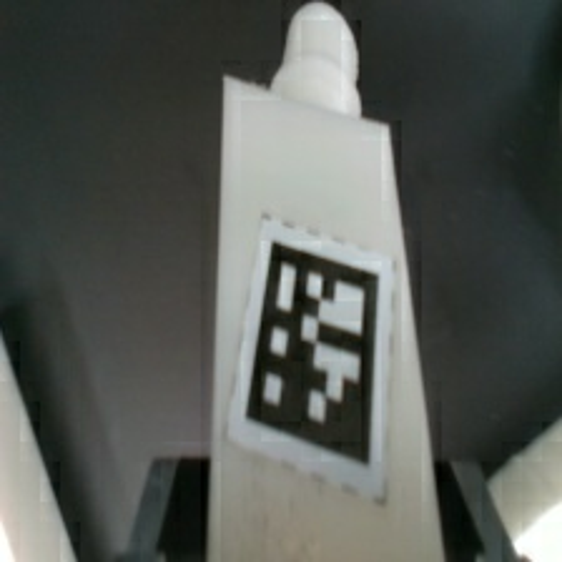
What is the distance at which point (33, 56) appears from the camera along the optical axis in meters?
0.186

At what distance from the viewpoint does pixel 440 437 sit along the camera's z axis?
0.604 ft

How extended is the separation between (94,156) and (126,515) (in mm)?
100

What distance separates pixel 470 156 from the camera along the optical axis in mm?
175

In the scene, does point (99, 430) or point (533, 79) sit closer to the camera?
point (533, 79)

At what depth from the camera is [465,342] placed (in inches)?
7.10

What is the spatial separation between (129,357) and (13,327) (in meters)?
0.059

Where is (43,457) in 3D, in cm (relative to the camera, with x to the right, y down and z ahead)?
(-12.1, 5.1, 19.9)

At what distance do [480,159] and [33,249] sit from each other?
8.23 inches

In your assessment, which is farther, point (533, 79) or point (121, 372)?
point (121, 372)

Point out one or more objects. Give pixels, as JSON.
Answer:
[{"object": "blocky white plastic leg", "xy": [302, 277]}]

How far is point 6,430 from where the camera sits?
18.3 centimetres

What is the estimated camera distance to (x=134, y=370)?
0.632 ft

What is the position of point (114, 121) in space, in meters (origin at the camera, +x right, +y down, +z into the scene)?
(-0.080, -0.041, 0.185)

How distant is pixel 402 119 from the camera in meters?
0.176

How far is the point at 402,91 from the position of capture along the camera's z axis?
17.5cm

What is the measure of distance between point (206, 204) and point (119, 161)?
43 mm

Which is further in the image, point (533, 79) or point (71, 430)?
point (71, 430)
